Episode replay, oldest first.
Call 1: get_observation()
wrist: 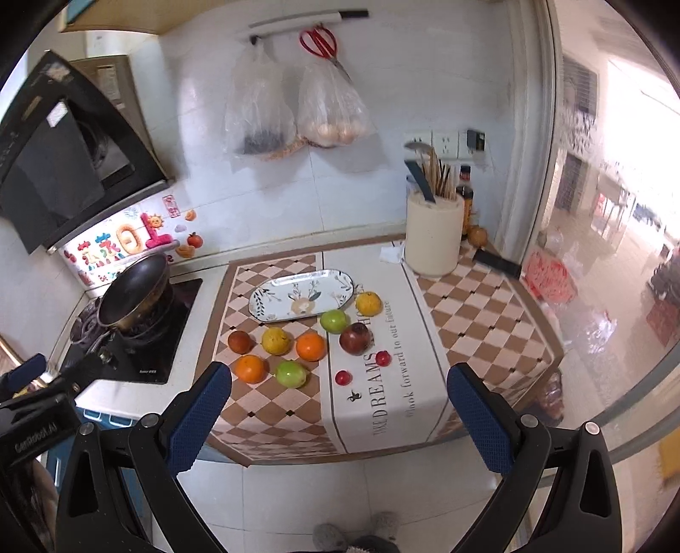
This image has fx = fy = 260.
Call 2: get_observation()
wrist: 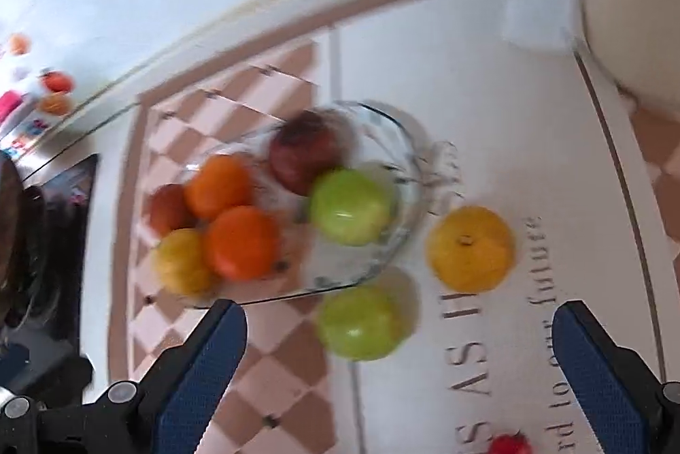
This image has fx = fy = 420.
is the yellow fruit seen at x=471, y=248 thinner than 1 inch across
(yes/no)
no
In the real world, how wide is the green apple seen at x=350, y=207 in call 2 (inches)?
Looks like 2.3 inches.
